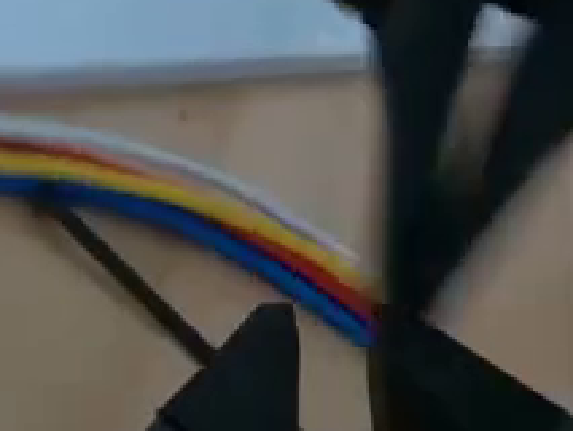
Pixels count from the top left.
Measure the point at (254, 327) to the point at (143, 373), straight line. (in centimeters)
Straight line: 11 centimeters.
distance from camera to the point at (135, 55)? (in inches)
The depth is 11 inches.
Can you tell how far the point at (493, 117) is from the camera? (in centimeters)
Estimated at 12 centimeters.
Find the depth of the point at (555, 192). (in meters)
About 0.32 meters.
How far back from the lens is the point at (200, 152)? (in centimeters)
Depth: 26 centimeters.
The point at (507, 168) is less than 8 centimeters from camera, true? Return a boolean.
false
